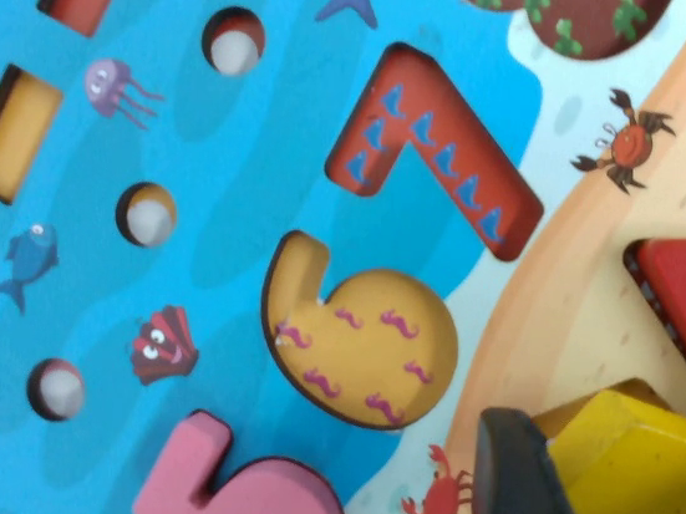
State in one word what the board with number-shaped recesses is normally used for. Learning
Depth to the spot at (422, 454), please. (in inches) 5.0
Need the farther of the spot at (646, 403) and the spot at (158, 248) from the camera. spot at (158, 248)
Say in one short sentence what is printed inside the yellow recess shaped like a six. Small pink seahorses are printed inside the yellow six-shaped recess.
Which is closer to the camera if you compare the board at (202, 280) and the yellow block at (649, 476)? yellow block
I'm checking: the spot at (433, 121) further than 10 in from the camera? no
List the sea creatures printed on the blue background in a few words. Jellyfish, fish, shell, starfish
